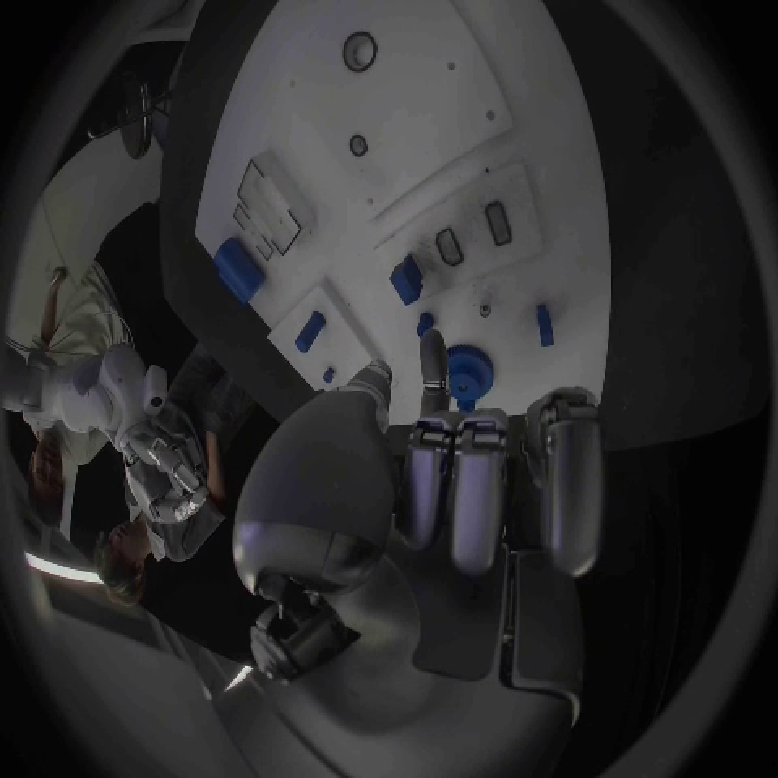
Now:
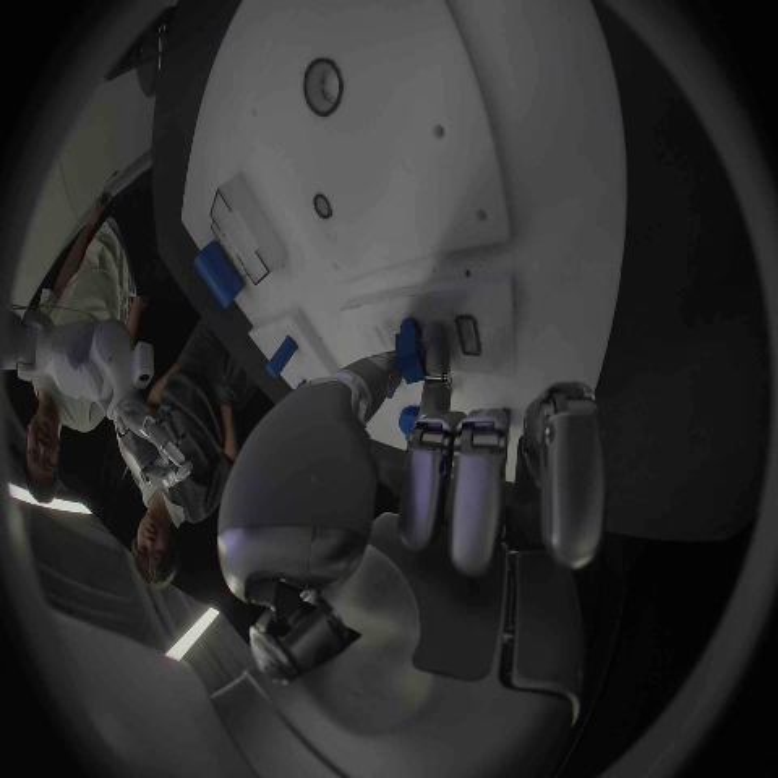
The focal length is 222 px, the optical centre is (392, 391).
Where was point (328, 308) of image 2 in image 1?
[358, 261]
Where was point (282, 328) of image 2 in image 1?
[309, 303]
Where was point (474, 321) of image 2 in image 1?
[501, 206]
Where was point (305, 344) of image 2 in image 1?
[333, 312]
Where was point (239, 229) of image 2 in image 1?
[268, 197]
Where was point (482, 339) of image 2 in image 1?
[510, 222]
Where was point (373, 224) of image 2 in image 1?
[406, 146]
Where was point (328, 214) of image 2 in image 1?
[363, 151]
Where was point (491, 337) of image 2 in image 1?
[518, 217]
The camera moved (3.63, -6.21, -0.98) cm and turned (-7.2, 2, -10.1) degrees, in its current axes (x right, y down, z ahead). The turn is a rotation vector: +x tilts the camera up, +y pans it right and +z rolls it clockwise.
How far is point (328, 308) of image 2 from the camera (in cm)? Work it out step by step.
In image 1: (358, 261)
Lens distortion: too large to triangulate
Depth by eye ≈ 17.9 cm
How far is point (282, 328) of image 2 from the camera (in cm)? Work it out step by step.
In image 1: (309, 303)
Lens distortion: too large to triangulate
Depth by eye ≈ 21.5 cm
